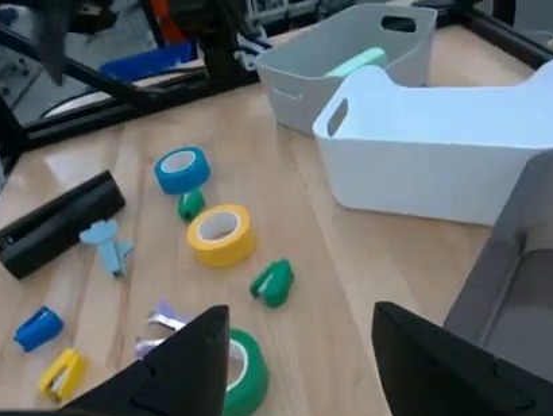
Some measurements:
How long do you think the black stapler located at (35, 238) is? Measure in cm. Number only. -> 14.2
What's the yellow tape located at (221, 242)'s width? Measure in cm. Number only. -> 5.8
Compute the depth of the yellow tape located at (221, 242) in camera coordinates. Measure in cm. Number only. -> 39.0
